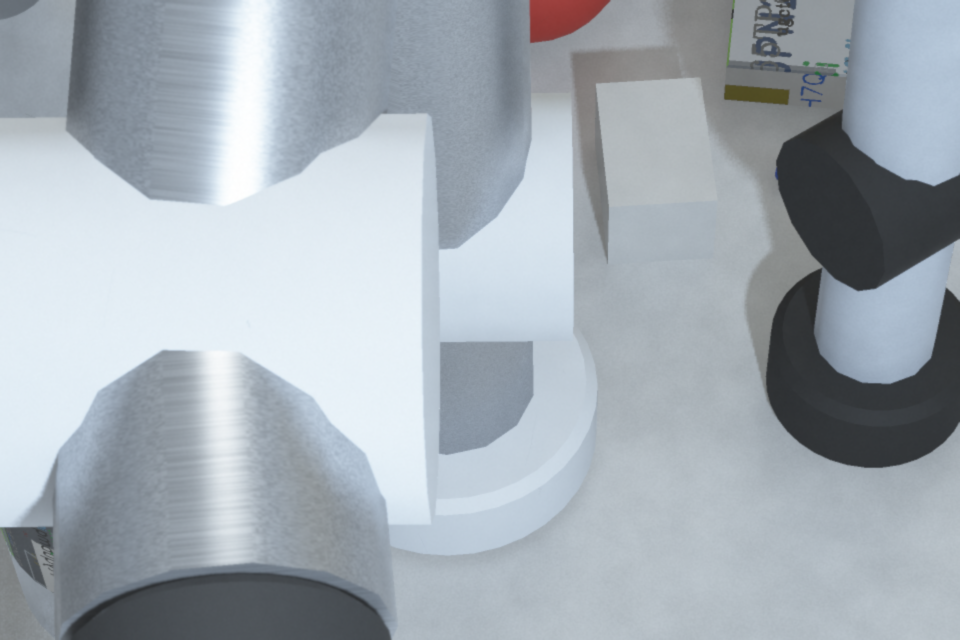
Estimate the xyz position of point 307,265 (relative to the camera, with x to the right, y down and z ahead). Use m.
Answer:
(-0.031, -0.010, 0.468)

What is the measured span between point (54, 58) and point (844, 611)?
362 mm

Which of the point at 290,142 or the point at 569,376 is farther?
the point at 569,376

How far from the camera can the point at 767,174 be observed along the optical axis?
100.5 centimetres

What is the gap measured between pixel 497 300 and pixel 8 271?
34.7 cm

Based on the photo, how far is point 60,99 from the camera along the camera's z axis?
2.239 ft

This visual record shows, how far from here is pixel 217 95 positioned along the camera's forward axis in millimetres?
471

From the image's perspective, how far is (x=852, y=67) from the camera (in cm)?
79.6

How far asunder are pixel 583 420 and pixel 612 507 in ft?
0.12

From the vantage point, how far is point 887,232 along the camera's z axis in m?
0.81

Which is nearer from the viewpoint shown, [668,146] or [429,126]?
[429,126]

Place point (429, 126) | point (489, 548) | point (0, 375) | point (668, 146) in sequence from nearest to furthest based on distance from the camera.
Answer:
point (0, 375)
point (429, 126)
point (489, 548)
point (668, 146)

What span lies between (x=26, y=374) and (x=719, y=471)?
489 mm

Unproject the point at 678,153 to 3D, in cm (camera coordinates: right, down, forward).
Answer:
(7.5, -6.3, 96.7)

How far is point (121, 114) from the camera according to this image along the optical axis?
1.565 ft

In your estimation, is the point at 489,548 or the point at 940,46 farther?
the point at 489,548

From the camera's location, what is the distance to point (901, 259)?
82.1 cm

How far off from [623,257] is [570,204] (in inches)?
7.38

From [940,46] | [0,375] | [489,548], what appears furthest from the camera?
[489,548]

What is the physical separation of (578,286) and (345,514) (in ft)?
1.71

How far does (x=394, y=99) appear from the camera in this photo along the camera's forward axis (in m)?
0.73

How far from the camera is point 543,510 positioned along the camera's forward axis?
2.960 feet

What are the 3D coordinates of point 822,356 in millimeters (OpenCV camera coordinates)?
(121, 13, 912)
